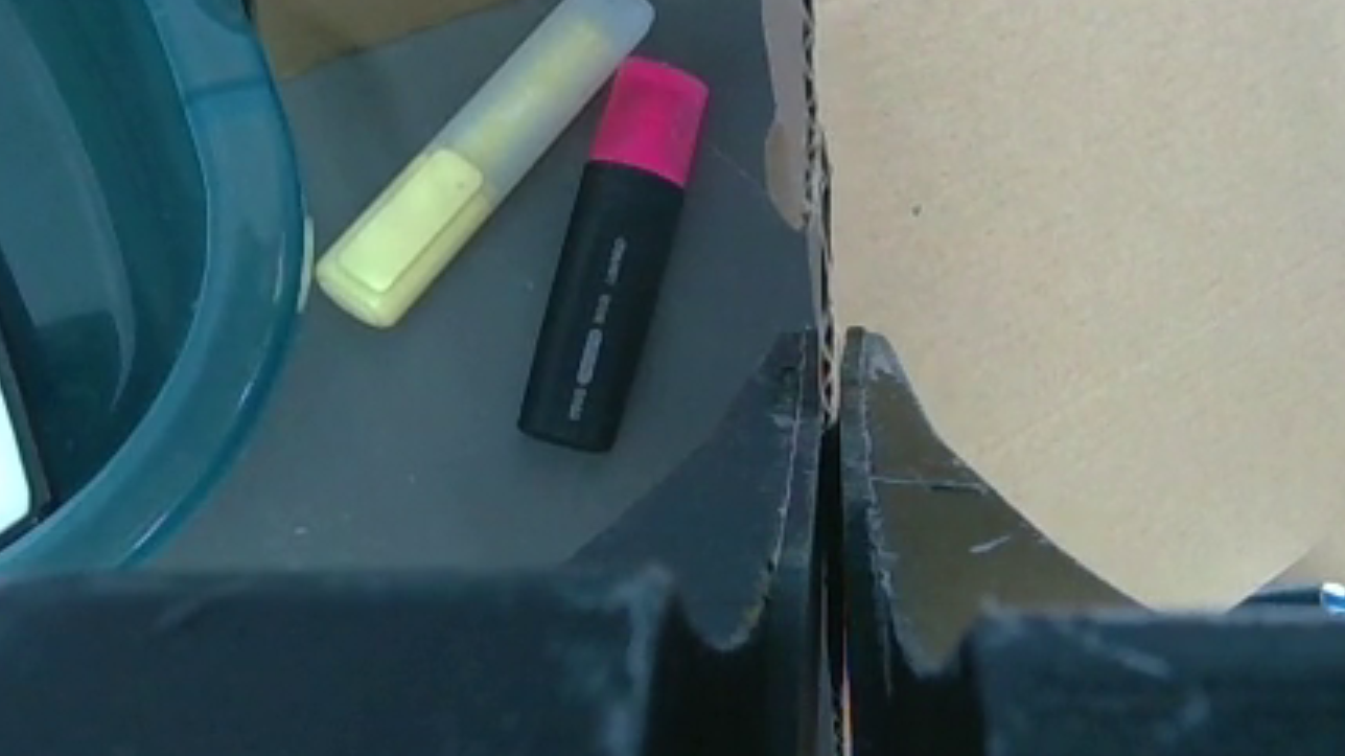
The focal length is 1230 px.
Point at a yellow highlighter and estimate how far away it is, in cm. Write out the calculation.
Location: (481, 192)
Edges: (453, 116), (522, 179)
Span in pixels = sqrt((522 - 453)**2 + (179 - 116)**2) = 93 px
Real span ~ 2.4 cm
Depth = focal length * real span / span in pixels = 1230 * 2.4 / 93 = 31.7 cm
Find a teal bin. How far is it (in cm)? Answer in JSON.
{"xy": [120, 83], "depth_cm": 26.0}
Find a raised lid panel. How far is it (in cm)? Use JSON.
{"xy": [1218, 177], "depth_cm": 21.5}
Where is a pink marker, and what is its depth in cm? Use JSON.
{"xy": [616, 255], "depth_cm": 31.7}
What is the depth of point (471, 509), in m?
0.297
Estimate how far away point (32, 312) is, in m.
0.275
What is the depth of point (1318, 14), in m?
0.212
